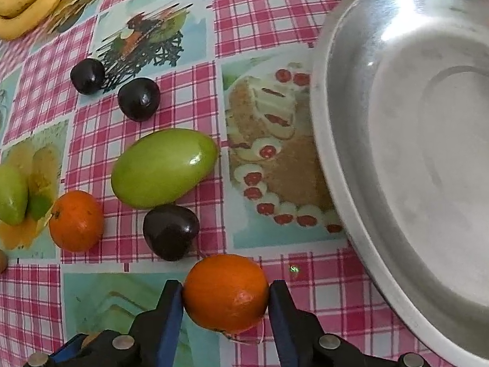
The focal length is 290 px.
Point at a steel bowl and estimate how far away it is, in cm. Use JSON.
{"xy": [457, 126], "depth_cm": 11.5}
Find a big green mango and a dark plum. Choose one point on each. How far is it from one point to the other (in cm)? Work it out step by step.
Big green mango: pixel (166, 162), depth ≈ 13.1 cm
Dark plum: pixel (169, 228), depth ≈ 13.6 cm
Offset across the image ≈ 3.1 cm
Depth offset = 13.6 - 13.1 = 0.5 cm
Straight-line distance = sqrt(offset across the image^2 + depth offset^2) = sqrt(3.1^2 + 0.5^2) = 3.1 cm
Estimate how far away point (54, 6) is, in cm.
27.5
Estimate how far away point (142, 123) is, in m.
0.178
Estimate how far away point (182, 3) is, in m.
0.192
